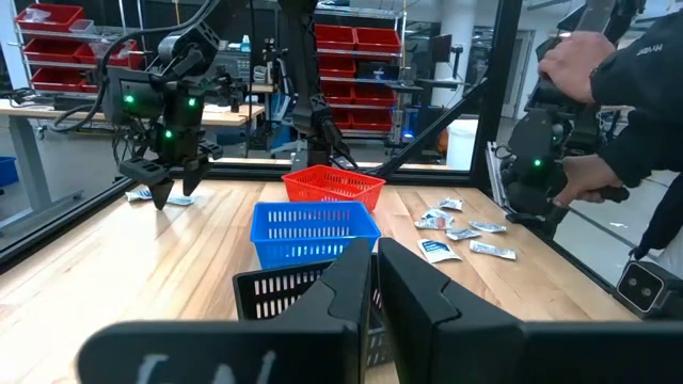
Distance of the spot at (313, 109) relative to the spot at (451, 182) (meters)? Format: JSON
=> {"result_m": 0.362}
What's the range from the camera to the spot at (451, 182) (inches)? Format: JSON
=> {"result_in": 31.5}
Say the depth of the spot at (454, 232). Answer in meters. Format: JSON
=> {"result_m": 0.559}
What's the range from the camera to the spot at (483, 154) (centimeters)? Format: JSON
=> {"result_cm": 75.2}
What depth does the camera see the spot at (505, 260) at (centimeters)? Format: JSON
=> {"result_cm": 48.5}
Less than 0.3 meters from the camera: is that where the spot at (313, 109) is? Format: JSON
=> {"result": false}
